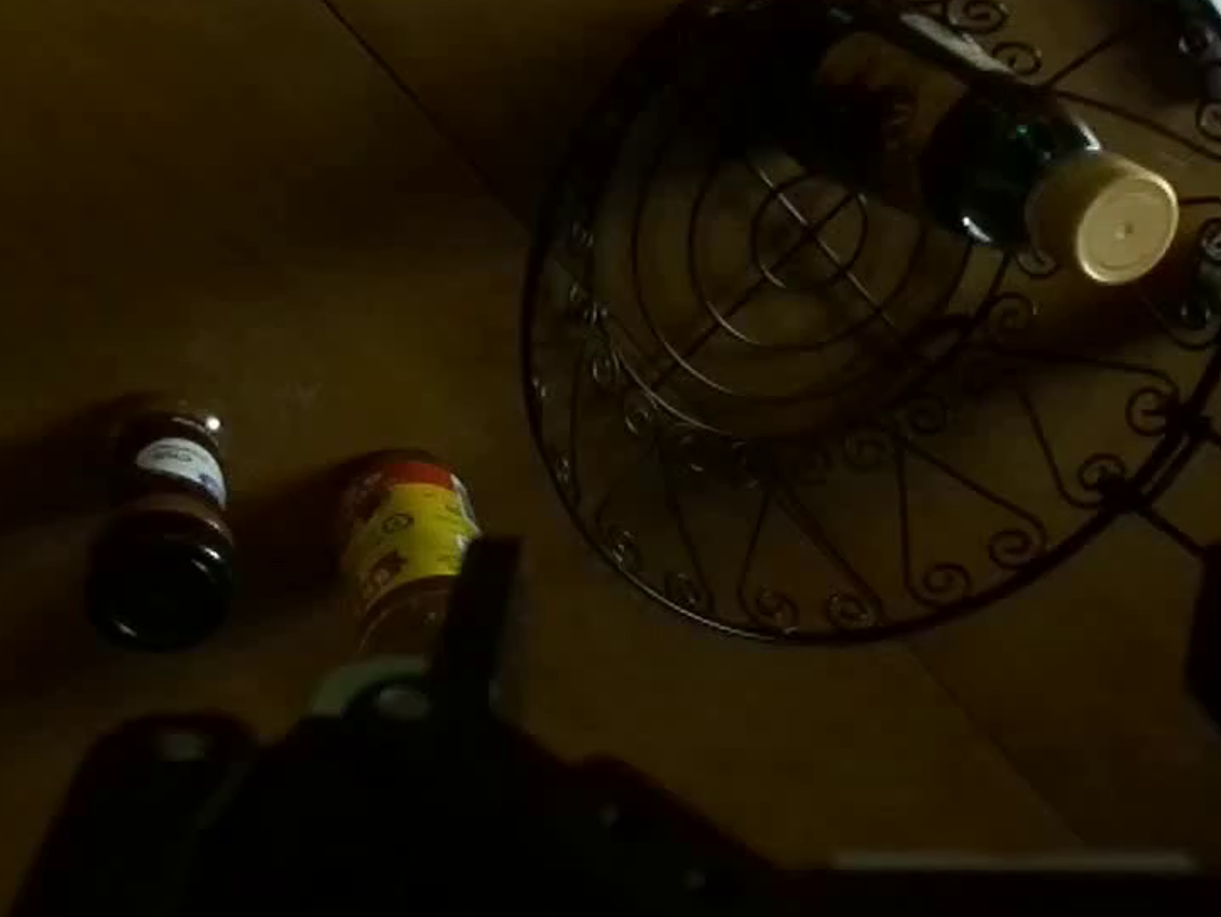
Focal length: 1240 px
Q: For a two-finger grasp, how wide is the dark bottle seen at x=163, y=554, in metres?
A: 0.041 metres.
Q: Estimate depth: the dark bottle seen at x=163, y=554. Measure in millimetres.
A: 424 millimetres.
